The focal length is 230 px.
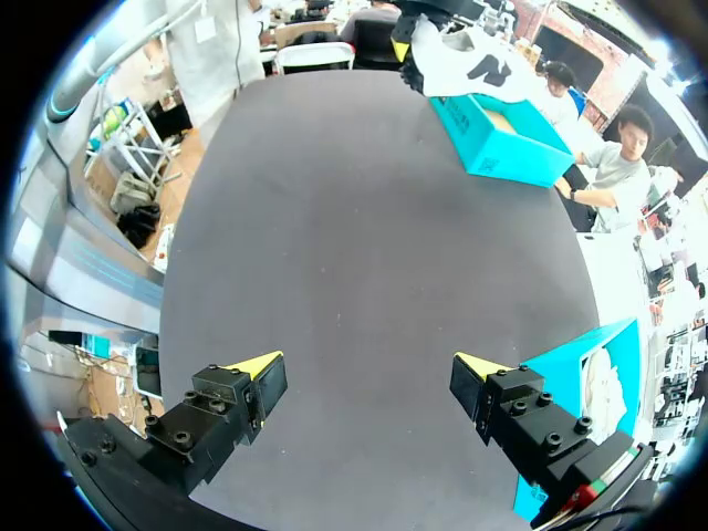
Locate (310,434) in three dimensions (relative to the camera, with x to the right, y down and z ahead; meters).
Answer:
(-0.085, 0.234, 0.270)

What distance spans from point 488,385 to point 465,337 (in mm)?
293

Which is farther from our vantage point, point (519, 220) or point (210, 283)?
point (519, 220)

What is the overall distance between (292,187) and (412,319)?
0.321 m

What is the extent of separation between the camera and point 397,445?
273 mm

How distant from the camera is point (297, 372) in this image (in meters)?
0.301

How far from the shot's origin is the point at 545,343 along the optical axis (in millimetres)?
341

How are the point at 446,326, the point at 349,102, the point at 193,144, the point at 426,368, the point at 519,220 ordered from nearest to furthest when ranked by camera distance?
the point at 426,368 < the point at 446,326 < the point at 519,220 < the point at 349,102 < the point at 193,144

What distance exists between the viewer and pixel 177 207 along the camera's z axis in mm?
1224

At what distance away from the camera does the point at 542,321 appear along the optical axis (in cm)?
35.6

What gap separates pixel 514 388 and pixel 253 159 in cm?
56.2

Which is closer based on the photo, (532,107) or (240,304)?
(240,304)

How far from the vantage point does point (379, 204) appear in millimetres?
408

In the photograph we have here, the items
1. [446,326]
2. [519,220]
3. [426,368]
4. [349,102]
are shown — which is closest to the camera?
[426,368]

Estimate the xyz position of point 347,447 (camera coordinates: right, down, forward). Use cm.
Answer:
(-3.1, 25.4, 26.7)

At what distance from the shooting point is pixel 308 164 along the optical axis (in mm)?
432

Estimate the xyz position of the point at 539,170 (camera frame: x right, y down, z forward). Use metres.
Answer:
(0.424, -0.253, 0.427)

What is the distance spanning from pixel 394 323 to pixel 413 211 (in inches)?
8.01

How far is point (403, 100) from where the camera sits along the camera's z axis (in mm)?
559

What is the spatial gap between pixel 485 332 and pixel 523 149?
39.0cm

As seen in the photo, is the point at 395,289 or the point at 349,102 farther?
the point at 349,102

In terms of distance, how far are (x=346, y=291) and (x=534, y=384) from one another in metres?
0.303

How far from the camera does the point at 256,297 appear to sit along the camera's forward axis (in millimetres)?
332
